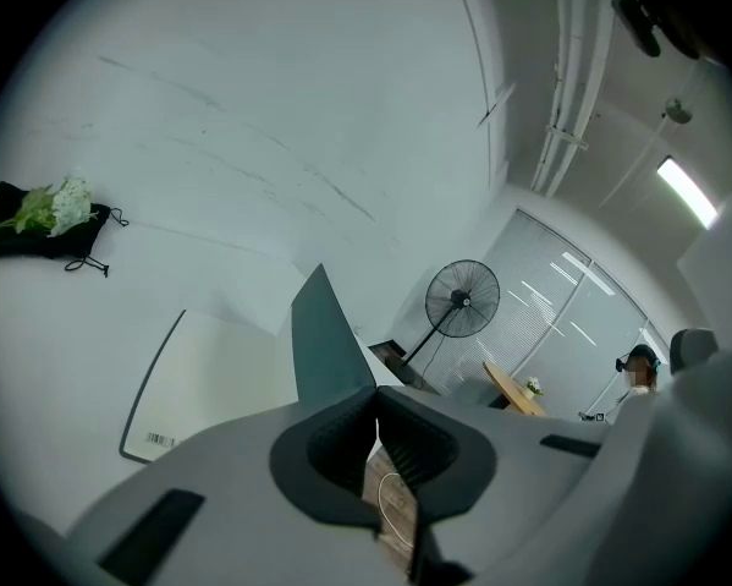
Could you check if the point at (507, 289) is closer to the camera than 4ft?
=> No.
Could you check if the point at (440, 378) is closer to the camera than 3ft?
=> No.
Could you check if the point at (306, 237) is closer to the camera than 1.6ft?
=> No.
